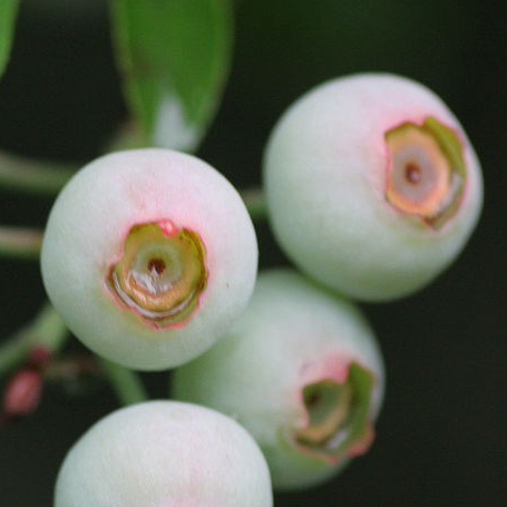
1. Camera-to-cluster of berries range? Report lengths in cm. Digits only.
8.3
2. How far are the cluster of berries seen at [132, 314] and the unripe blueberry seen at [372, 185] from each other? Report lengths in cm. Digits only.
1.5
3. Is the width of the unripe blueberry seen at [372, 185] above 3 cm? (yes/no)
No
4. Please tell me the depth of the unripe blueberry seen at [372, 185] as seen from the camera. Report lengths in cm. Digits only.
8.8
